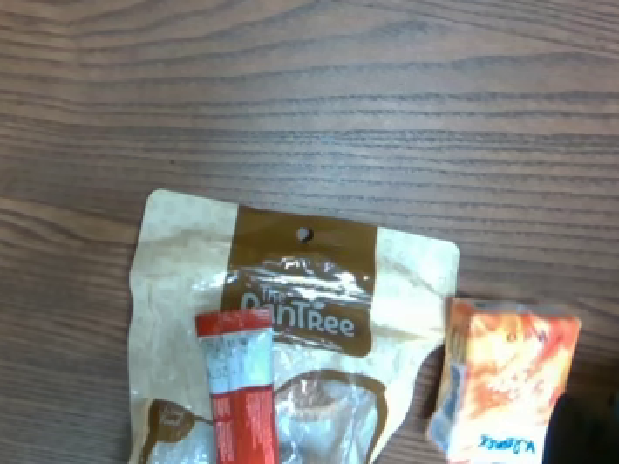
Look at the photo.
Is the snack bag at pixel <510, 339> sitting left or right of the fingertips?
Right
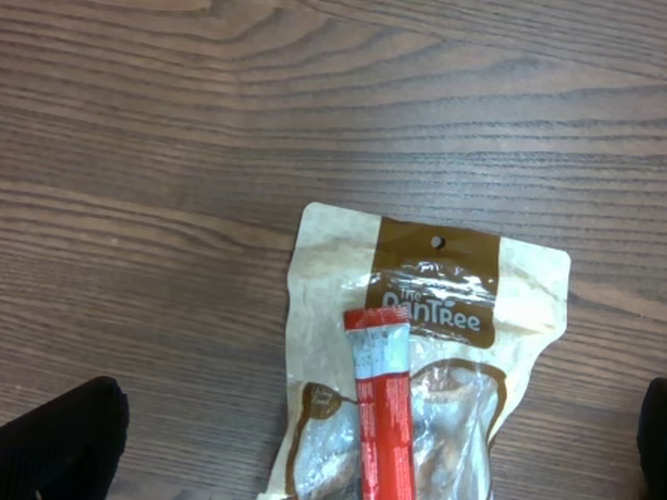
Is the snack bag at pixel <476, 283> sitting left or right of the fingertips?
Right
